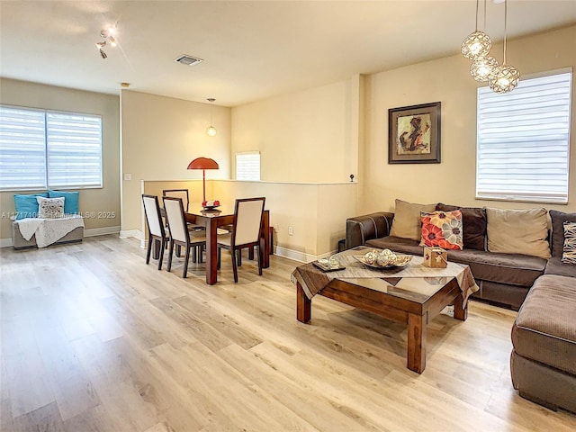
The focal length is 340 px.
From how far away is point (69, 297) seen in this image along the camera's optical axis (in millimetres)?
3404

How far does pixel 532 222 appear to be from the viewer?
131 inches

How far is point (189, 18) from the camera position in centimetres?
318

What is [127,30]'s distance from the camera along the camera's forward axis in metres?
3.43

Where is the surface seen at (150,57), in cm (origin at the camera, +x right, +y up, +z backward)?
(-171, 198, -423)

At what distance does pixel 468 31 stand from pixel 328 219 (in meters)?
2.60

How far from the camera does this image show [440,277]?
2.50 meters

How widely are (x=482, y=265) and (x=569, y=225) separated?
837 millimetres

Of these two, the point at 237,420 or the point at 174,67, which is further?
the point at 174,67

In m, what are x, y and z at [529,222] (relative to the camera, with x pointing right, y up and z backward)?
(2.38, -0.07, -3.34)

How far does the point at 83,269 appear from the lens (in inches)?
172

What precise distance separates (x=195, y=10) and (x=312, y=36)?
4.00ft

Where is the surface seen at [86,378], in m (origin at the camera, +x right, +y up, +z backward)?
(-1.22, -0.99, -2.07)

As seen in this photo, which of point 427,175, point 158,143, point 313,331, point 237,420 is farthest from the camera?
point 158,143

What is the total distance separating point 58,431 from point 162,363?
0.66 meters

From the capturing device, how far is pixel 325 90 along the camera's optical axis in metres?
5.50

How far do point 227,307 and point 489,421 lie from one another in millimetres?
2140

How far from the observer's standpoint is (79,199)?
6312 mm

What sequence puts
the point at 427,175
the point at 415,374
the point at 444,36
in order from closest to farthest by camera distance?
1. the point at 415,374
2. the point at 444,36
3. the point at 427,175

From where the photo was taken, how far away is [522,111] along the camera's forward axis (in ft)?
12.1

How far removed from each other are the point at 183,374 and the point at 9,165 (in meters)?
5.50

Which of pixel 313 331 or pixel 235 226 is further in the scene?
pixel 235 226
